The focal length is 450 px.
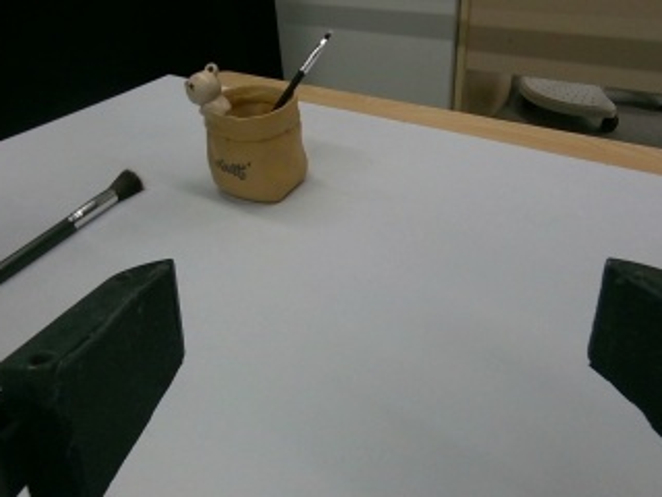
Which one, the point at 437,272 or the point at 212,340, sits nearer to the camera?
the point at 212,340

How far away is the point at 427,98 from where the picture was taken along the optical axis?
1568mm

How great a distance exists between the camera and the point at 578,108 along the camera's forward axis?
1693mm

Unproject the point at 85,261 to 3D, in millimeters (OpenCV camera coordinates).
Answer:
(-184, 10, 342)

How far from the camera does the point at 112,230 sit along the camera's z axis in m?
0.372

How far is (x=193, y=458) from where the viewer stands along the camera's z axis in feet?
0.702

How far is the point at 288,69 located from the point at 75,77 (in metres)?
0.804

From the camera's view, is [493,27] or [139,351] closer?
[139,351]

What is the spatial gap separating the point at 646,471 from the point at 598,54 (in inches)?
54.11

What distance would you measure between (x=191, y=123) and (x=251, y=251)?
0.909 feet

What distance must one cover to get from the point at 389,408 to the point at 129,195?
0.311 m

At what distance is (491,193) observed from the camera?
366 millimetres

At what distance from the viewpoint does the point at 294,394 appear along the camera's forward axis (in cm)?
23.6

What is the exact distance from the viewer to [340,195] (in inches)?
15.05

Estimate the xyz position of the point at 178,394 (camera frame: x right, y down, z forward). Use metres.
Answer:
(-0.081, 0.078, 0.243)

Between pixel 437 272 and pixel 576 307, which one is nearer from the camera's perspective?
pixel 576 307

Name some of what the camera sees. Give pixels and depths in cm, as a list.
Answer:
- black brush [63,228]: 36.6 cm
- pot [253,145]: 34.9 cm

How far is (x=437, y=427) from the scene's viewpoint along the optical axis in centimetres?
21.4
